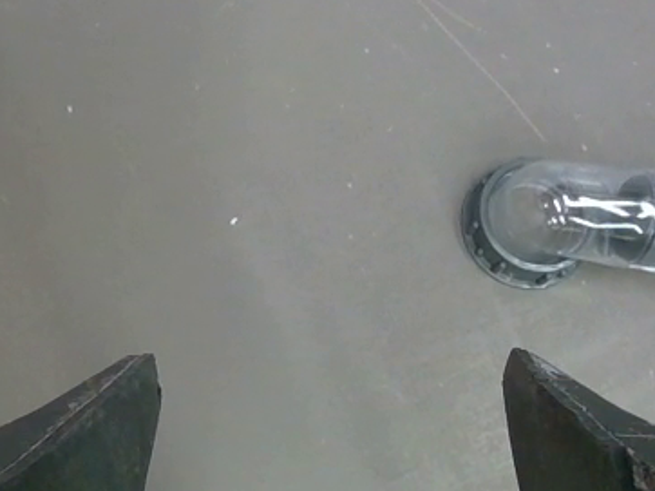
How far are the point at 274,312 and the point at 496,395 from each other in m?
0.118

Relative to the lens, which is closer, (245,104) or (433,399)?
(433,399)

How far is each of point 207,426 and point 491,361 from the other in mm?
144

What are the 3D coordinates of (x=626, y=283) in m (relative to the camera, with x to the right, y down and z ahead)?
(0.158, 0.020, 0.372)

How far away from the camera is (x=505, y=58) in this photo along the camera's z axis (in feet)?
1.330

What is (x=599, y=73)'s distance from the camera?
40.7 cm

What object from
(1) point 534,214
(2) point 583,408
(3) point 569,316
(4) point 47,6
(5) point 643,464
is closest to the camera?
(5) point 643,464

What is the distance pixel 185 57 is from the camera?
39.1 cm

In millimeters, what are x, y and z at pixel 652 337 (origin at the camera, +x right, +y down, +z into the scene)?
(168, 48, 364)

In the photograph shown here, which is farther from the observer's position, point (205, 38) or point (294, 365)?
point (205, 38)

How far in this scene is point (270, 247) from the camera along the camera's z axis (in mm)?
363

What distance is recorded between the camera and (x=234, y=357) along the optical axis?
1.132ft

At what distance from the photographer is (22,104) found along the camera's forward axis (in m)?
0.376

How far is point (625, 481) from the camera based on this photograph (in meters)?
0.086

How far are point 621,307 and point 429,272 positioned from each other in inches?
4.04

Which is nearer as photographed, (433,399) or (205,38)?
(433,399)

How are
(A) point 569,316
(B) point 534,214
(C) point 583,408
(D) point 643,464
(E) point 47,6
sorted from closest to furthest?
(D) point 643,464
(C) point 583,408
(B) point 534,214
(A) point 569,316
(E) point 47,6

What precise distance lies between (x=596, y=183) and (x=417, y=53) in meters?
0.129

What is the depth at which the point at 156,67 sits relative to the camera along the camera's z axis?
388 mm

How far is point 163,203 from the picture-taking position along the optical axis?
1.199ft

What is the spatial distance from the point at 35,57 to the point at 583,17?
31.0cm

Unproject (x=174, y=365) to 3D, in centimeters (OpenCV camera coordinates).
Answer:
(-7.5, 5.8, 34.2)

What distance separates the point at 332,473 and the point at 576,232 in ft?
0.535
